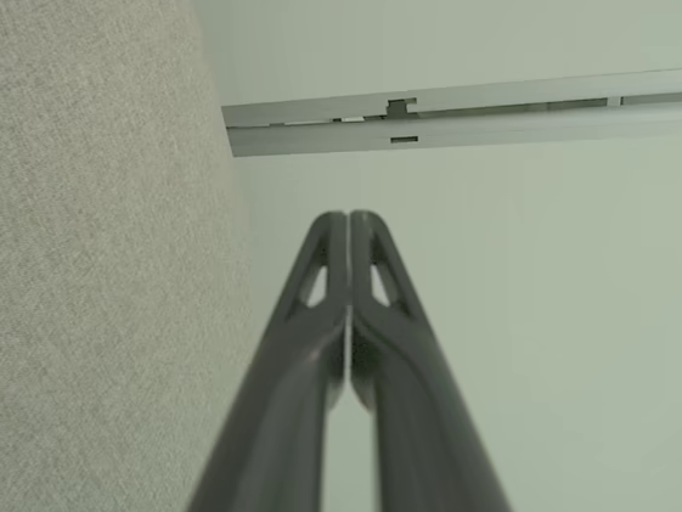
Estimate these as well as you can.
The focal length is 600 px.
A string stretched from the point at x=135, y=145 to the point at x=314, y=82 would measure 0.450 m.
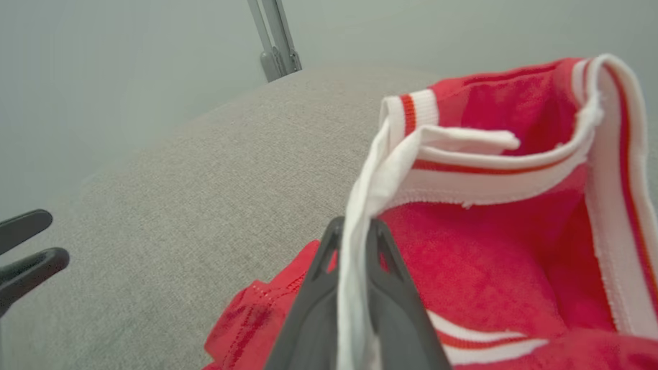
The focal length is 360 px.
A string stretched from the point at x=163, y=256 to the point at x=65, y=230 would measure 0.139 m.
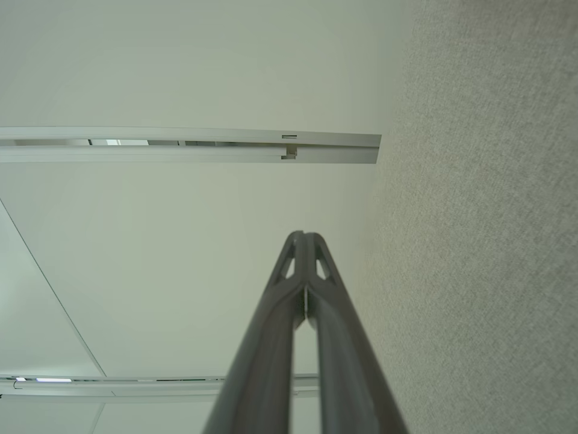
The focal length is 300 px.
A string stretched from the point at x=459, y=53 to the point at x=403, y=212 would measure 0.147 m.
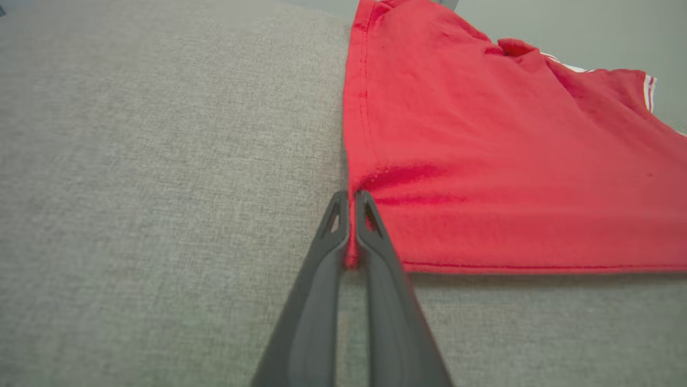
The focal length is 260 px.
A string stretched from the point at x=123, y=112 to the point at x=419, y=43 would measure 0.219 m.
